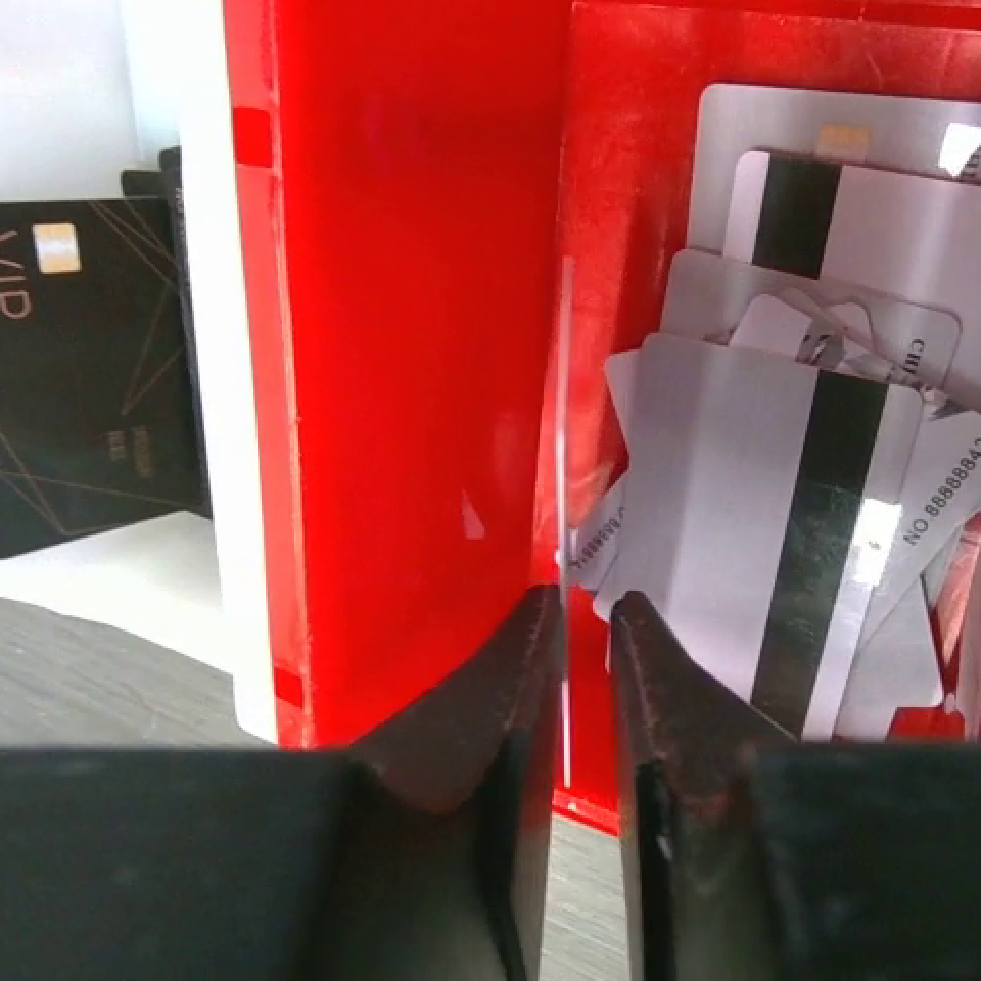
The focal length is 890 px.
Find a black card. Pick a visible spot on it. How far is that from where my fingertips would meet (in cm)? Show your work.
Where the fingertips would meet: at (580, 609), depth ≈ 14.9 cm
Black card: at (52, 274), depth ≈ 20.5 cm
Ahead = object depth − fingertip depth = 20.5 − 14.9 = 5.6 cm
Right of the fingertips ≈ -12.5 cm
Down from the fingertips ≈ -7.1 cm
Distance = √(ahead² + right² + down²) = √(5.6² + (-12.5)² + (-7.1)²) = 15.4 cm
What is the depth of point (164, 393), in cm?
23.9
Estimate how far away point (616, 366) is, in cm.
18.4
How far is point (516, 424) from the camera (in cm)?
18.8
